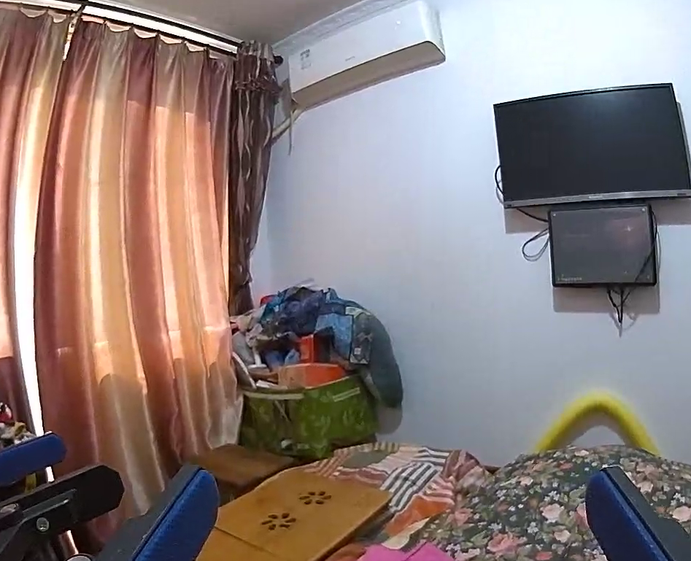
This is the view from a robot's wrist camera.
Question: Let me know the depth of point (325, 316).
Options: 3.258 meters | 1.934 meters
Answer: 1.934 meters

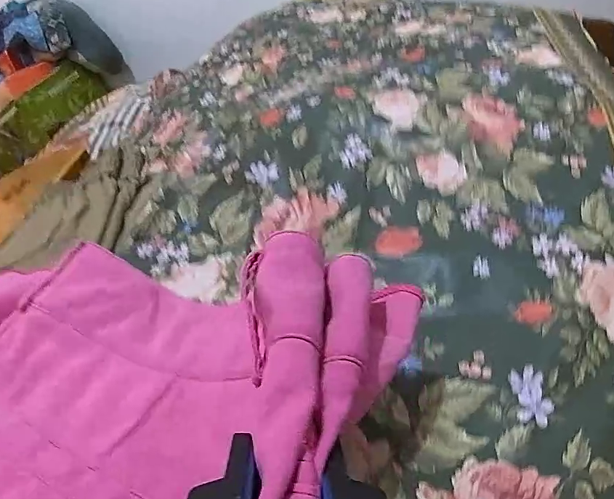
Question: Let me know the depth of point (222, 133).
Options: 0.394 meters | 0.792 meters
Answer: 0.394 meters

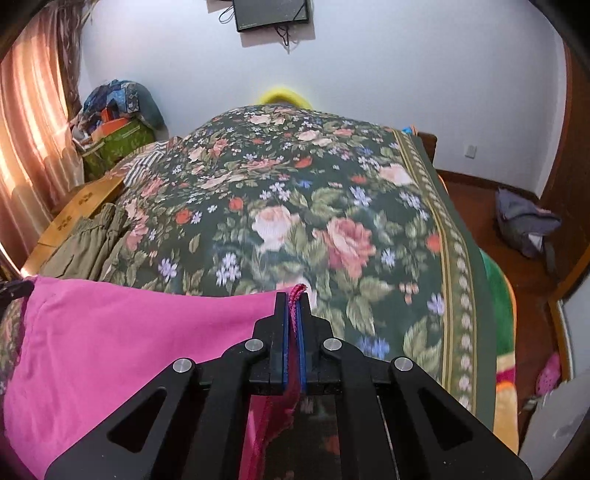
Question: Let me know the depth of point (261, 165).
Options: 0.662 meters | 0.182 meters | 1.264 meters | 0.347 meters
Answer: 0.347 meters

